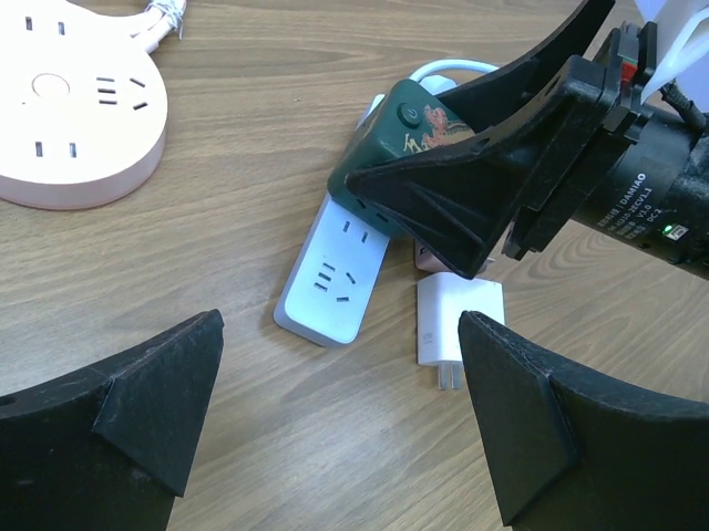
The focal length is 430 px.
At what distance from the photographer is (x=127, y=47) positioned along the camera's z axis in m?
0.221

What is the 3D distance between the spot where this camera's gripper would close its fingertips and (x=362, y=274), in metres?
0.101

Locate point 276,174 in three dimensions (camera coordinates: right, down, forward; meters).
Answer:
(-0.051, -0.061, 0.273)

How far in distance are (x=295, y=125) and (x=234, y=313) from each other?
13.4cm

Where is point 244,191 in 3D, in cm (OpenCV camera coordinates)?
(-6.8, -4.8, 25.9)

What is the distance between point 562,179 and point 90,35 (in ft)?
0.766

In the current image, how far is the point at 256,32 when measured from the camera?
297mm

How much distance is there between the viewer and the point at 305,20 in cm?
32.0

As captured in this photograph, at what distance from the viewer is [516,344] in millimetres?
108

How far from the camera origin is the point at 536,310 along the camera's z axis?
0.344m

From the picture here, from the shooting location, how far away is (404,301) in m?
0.289

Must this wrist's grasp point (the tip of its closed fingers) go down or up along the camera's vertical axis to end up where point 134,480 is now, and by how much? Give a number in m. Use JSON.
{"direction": "down", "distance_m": 0.029}

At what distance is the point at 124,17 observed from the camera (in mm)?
256

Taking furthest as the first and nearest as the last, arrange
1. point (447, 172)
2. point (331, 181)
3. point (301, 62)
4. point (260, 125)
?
point (301, 62)
point (260, 125)
point (331, 181)
point (447, 172)

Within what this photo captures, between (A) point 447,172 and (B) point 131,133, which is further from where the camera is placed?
(B) point 131,133

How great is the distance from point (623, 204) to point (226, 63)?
244 mm

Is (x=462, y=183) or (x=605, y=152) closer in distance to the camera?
(x=605, y=152)

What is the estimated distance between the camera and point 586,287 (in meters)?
0.381

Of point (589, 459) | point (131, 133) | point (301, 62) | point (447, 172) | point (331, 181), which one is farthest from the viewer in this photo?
point (301, 62)

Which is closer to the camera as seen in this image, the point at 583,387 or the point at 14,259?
the point at 583,387

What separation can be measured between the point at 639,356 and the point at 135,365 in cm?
42.6

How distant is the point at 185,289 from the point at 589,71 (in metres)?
0.203

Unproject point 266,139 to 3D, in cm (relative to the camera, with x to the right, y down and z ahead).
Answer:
(-5.8, -8.4, 27.6)

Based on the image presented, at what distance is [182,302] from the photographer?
0.740 feet

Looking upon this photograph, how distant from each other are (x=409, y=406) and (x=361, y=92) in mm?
228

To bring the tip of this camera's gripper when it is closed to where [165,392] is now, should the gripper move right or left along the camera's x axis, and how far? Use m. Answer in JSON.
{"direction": "left", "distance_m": 0.042}

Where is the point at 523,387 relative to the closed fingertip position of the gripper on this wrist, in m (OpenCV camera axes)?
(0.043, 0.010, -0.054)
